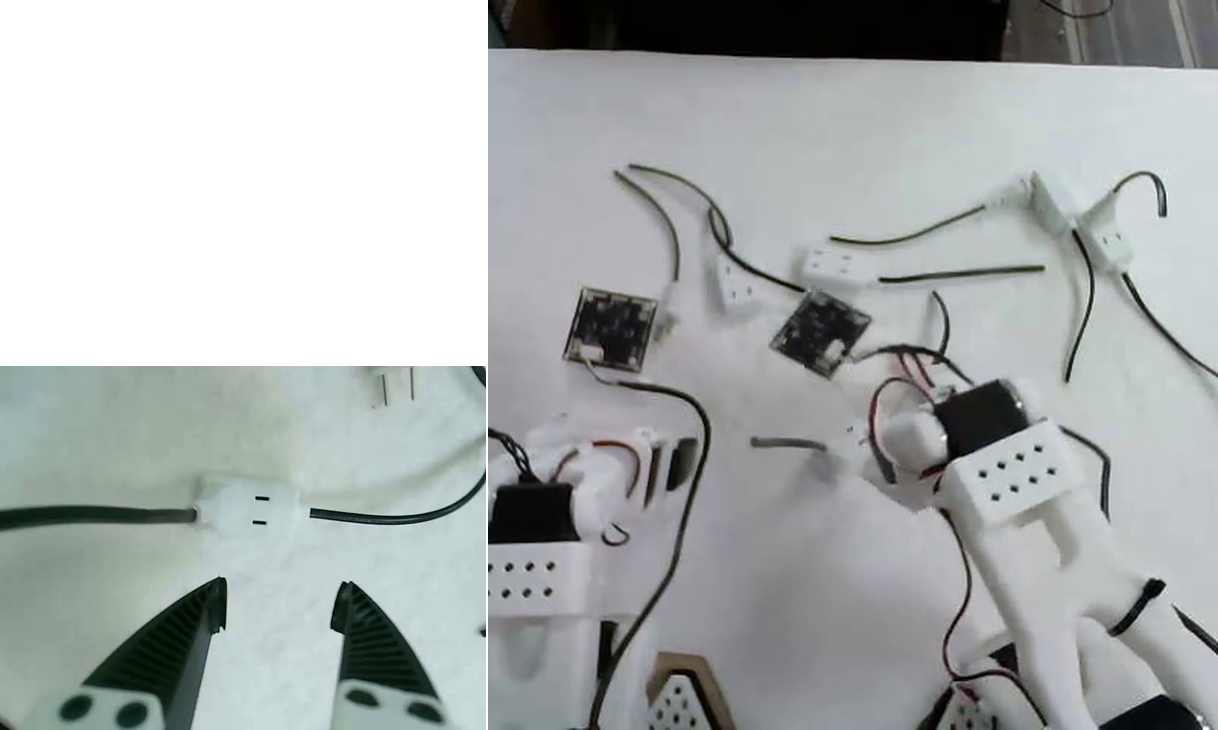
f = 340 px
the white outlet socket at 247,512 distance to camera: 183mm.
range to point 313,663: 205mm.
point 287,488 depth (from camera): 182mm.
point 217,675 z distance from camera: 201mm.
